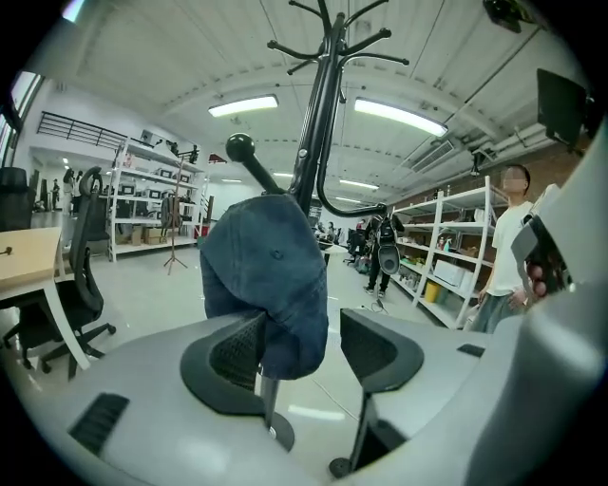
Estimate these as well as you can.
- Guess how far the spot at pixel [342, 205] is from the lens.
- Approx. 555.4cm
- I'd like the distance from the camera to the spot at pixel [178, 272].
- Approx. 178.8cm
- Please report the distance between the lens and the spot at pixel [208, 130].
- Approx. 265.5cm
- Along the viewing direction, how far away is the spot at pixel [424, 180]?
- Approx. 334.3cm
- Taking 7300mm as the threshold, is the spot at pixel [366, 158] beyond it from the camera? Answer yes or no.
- No
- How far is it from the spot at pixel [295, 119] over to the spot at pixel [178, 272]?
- Approx. 342.7cm
